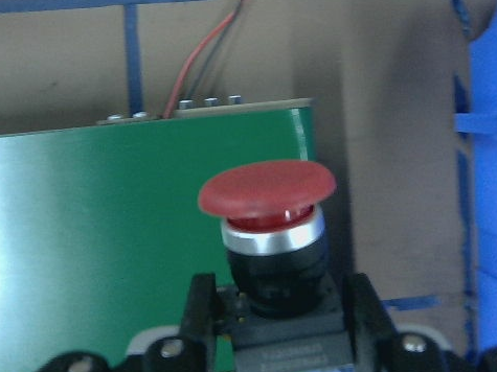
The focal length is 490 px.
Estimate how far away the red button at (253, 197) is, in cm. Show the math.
Actual size: about 4.2 cm
Edges: (200, 206), (334, 185)
Size in the image = sqrt((334 - 200)^2 + (206 - 185)^2) = 136 px
Depth = focal length * actual size / size in the image = 490 * 4.2 / 136 = 15.1 cm
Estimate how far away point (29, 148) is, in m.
0.272
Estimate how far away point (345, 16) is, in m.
0.353
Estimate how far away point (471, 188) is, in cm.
36.4
